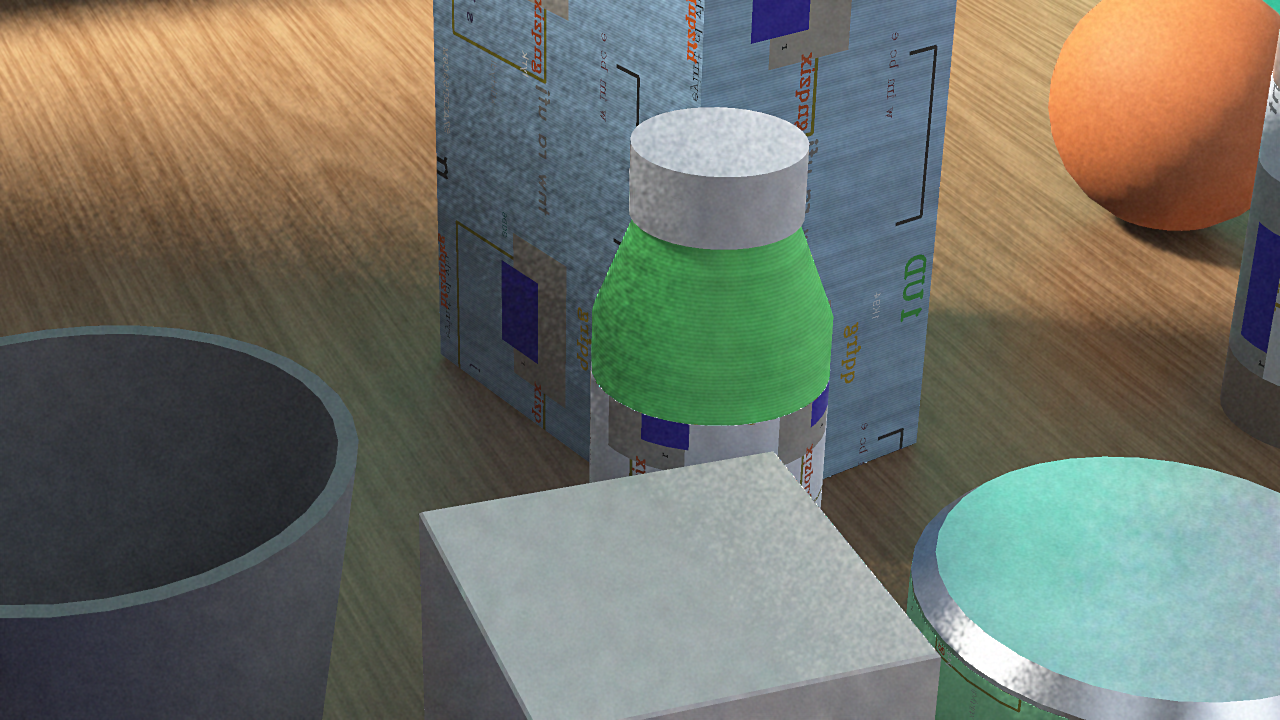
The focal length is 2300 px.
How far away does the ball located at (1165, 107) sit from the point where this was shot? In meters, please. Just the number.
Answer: 0.568
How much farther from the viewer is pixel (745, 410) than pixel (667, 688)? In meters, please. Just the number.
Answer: 0.062
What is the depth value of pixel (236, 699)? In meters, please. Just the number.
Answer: 0.324
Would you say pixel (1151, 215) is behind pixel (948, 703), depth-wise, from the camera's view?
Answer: yes
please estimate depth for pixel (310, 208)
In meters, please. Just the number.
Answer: 0.610
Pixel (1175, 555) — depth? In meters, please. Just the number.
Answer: 0.405
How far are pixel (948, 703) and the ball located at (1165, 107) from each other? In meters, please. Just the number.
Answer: 0.228
